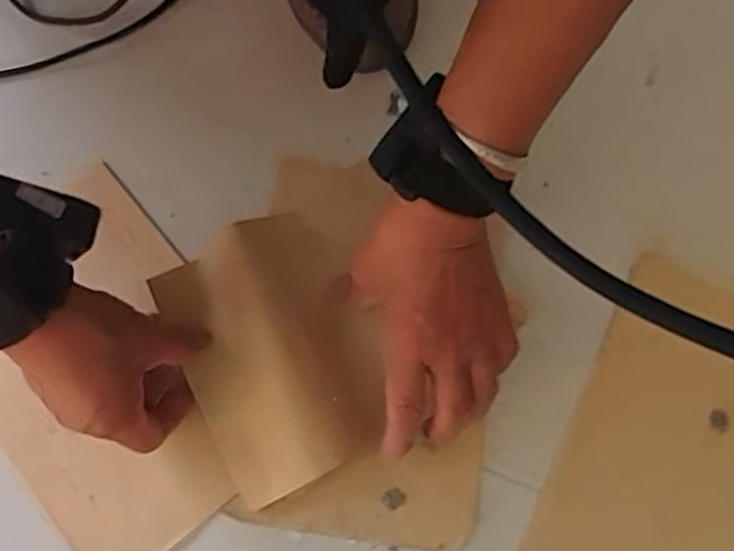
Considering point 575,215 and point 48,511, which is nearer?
point 48,511

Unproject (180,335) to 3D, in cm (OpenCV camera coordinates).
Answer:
(-11.3, 3.6, 43.8)

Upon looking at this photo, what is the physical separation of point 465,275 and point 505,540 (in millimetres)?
170

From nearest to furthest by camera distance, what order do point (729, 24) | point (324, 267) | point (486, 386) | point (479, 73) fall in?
point (479, 73)
point (486, 386)
point (324, 267)
point (729, 24)

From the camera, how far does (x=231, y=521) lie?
1.450ft

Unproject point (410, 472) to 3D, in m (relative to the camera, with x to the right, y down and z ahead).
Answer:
(0.027, 0.122, 0.447)

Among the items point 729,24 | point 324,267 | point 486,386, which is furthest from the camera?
point 729,24

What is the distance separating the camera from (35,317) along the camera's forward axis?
0.336 meters

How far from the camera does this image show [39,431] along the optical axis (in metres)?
0.458

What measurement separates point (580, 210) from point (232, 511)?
303 mm

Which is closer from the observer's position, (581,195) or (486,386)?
(486,386)

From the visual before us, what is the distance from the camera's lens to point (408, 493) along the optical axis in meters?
0.444

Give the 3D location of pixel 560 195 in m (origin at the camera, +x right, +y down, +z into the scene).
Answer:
(0.135, -0.056, 0.502)

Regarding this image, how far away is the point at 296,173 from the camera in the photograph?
1.637 ft

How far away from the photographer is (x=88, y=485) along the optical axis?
446 millimetres

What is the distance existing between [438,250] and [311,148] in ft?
0.517

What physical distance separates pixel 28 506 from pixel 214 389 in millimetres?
134

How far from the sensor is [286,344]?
0.439m

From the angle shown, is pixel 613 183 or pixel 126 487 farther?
pixel 613 183

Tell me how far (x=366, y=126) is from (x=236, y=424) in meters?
0.228

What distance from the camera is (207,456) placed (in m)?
0.448

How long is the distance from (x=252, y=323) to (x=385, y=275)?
9.4cm

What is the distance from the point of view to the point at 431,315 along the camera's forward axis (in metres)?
0.396
